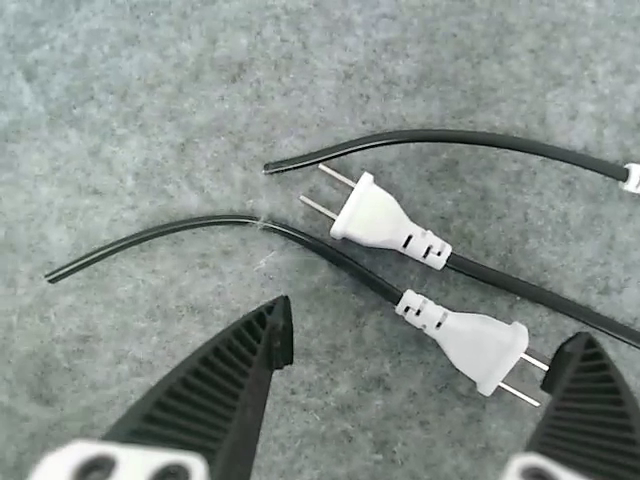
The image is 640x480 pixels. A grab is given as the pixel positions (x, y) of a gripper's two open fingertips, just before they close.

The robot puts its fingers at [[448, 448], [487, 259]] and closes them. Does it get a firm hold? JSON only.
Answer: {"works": true}

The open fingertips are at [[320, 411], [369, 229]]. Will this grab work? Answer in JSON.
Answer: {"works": false, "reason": "slips"}

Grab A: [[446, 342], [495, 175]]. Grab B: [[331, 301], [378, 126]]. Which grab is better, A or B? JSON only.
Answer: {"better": "B", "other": "slips"}

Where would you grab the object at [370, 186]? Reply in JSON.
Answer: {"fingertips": [[353, 277], [425, 201]]}

